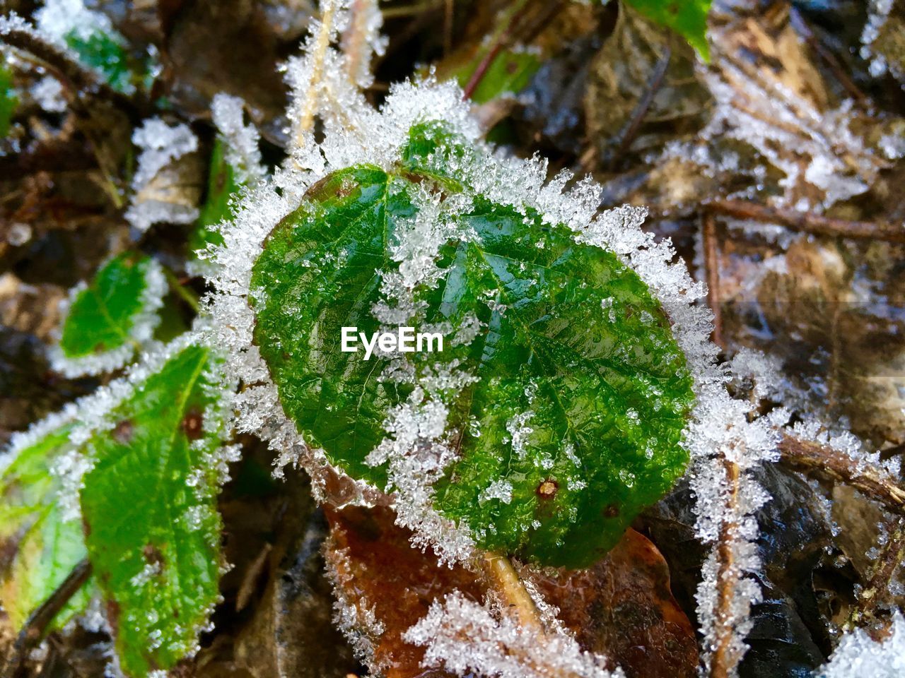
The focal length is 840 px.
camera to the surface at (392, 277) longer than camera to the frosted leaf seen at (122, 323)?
no

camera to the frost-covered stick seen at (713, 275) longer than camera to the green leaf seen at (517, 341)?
yes

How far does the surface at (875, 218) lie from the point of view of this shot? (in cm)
9.9

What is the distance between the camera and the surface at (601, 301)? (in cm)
7.2

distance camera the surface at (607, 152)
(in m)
0.104

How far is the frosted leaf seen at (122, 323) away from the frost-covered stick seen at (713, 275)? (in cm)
7.2

